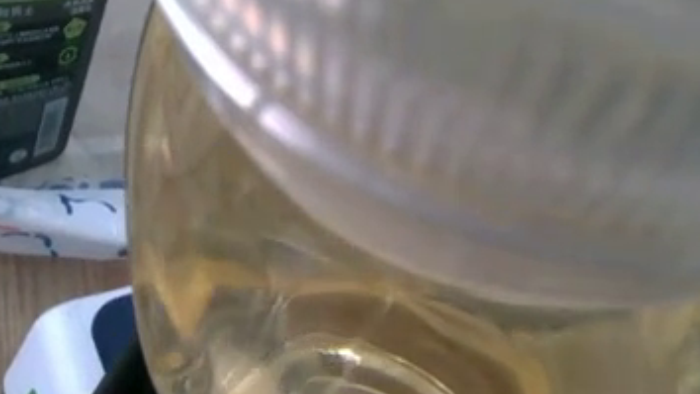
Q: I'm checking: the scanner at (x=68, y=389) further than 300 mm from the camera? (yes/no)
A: No
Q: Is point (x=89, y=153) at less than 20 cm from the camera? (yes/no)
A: No
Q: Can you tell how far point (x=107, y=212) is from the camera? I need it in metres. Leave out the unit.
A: 0.220
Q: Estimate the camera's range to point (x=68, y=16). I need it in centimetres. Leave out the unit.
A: 22.8
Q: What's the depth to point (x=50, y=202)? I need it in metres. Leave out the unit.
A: 0.211
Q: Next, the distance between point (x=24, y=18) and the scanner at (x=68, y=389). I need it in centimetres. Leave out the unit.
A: 12.0
